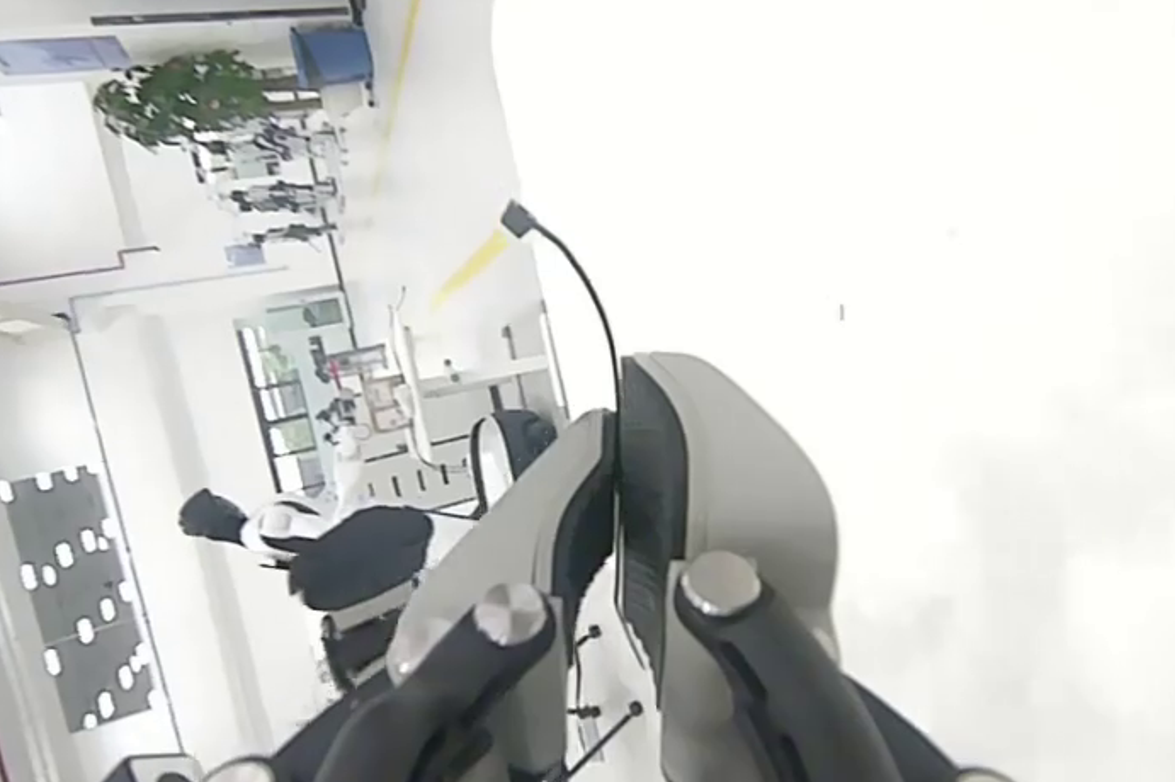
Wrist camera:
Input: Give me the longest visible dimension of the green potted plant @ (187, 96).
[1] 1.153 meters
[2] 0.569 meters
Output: 1
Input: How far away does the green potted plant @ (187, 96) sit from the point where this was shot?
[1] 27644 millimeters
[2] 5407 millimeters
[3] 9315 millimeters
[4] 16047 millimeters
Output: 2
